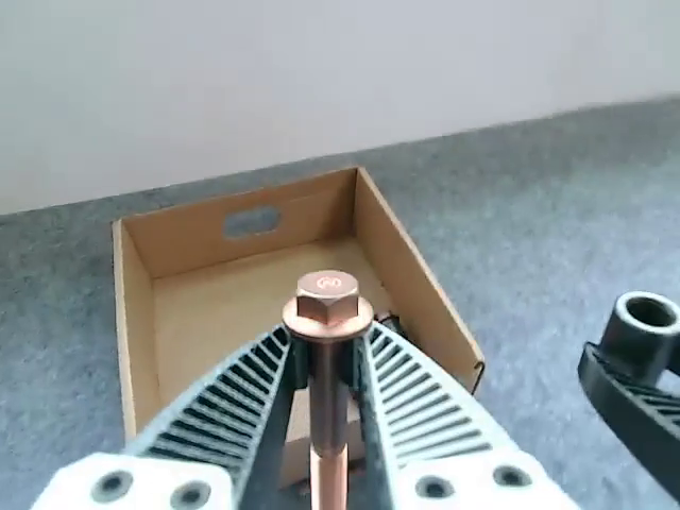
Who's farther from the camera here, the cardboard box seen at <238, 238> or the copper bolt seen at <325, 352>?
cardboard box
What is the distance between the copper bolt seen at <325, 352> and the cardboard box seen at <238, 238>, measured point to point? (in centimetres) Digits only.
26.6
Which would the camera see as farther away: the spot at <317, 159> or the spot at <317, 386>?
spot at <317, 159>
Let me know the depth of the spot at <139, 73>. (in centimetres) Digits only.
37.4
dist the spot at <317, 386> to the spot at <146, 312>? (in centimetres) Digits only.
23.1
